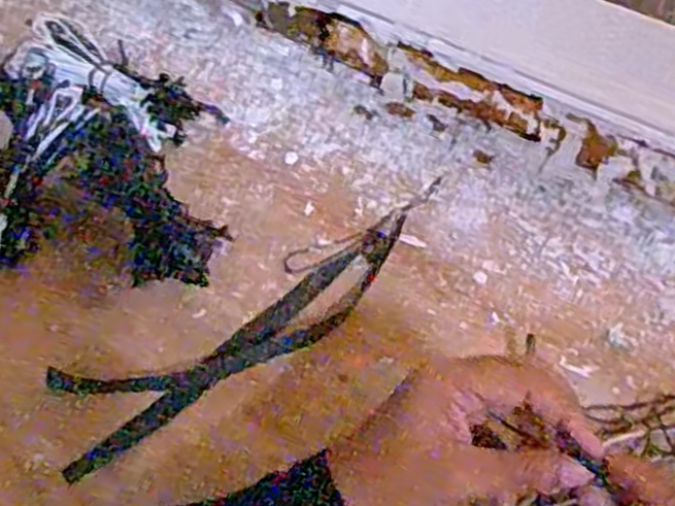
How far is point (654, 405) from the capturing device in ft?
1.559

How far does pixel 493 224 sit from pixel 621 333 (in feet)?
0.376

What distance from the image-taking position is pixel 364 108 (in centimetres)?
62.5

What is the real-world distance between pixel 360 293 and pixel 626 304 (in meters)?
0.176

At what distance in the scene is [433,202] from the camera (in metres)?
0.570

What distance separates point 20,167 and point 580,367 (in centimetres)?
37.9

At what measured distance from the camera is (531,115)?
58.3cm

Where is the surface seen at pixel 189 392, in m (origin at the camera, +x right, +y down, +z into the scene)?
(-0.087, 0.083, 0.472)

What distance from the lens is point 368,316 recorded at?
512mm

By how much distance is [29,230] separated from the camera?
1.679ft

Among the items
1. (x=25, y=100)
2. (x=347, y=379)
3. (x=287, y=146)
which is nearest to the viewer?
(x=347, y=379)

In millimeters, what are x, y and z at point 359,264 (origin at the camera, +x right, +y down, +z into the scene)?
(15, 8, 535)

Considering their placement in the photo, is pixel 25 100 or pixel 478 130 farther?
pixel 478 130

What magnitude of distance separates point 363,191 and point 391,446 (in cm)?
19.6

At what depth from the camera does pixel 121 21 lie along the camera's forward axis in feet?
2.238

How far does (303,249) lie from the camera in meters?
0.543

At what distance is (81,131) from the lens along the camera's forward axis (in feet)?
1.763

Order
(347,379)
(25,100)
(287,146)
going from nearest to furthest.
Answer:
(347,379) → (25,100) → (287,146)

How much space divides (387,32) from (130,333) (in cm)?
29.3

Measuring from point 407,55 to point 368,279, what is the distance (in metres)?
0.186

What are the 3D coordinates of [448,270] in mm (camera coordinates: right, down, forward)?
(75, 12, 535)

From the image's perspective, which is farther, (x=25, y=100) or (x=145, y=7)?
(x=145, y=7)

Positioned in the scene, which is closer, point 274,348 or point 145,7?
point 274,348
